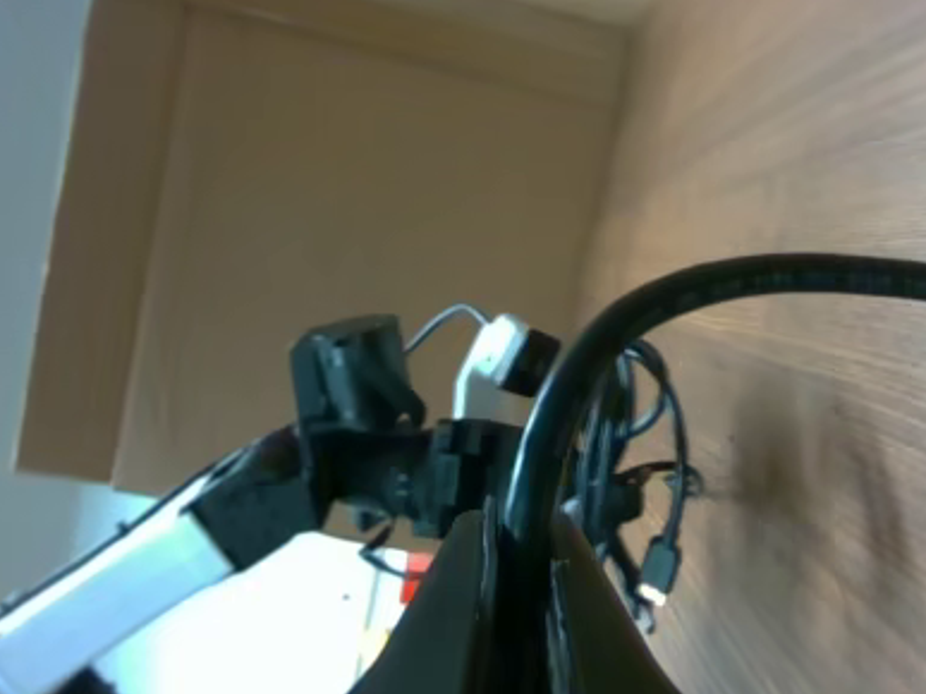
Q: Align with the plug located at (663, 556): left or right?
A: right
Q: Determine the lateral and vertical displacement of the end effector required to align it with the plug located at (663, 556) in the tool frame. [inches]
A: 2.6 right, 8.0 down
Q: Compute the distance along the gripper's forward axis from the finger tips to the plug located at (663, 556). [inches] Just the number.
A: 7.9
